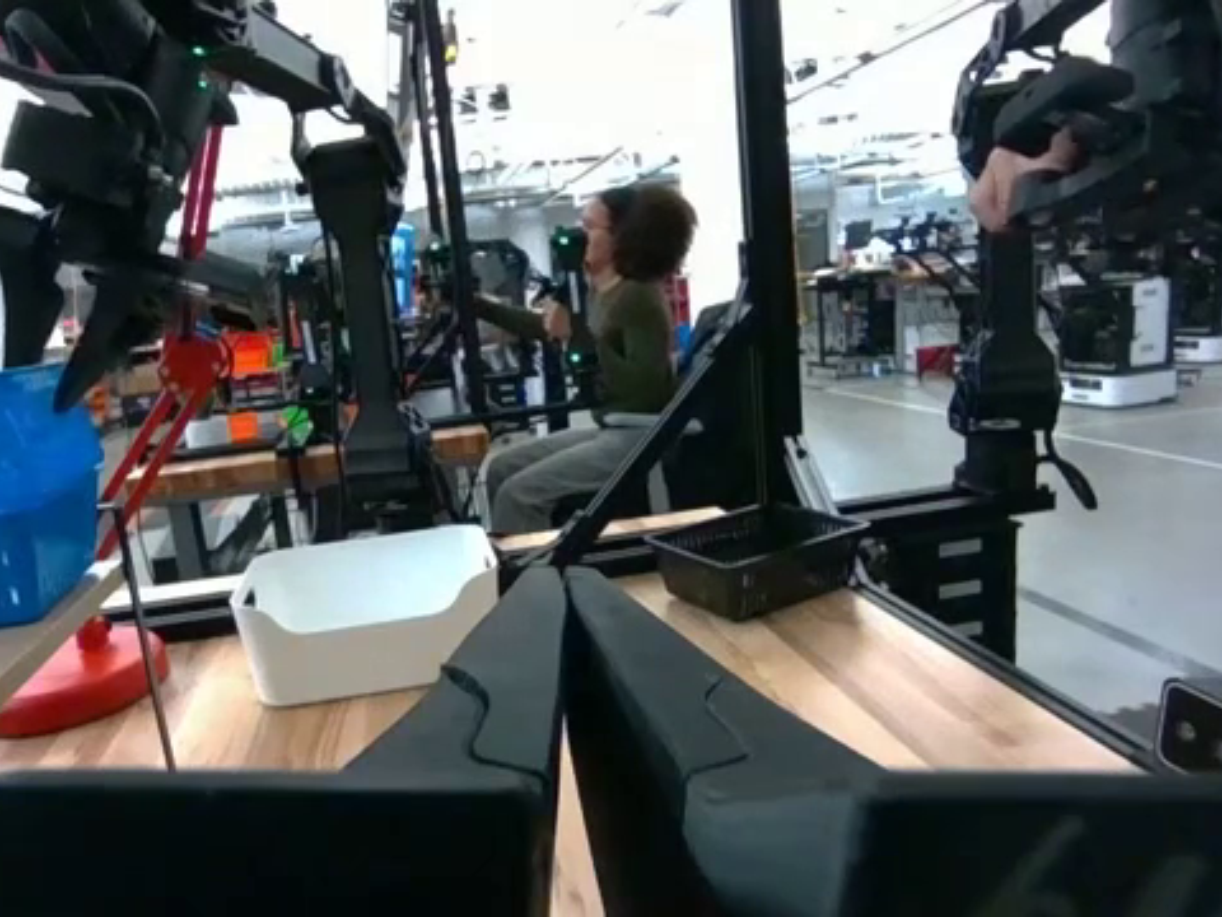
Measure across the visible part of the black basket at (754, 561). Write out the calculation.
Physical size ≈ 17.1 cm
Edge pixels: (667, 588), (867, 527)
Size in the image = √((867 − 667)² + (588 − 527)²) = 209 px
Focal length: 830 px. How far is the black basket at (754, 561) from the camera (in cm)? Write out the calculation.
Depth = focal length × physical size / size in the image = 830 × 17.1 / 209 = 67.9 cm
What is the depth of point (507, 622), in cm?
8.6
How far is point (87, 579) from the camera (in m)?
0.464
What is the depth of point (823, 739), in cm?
6.3
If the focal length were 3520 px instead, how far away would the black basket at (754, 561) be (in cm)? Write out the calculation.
Depth = focal length × physical size / size in the image = 3520 × 17.1 / 209 = 288.0 cm
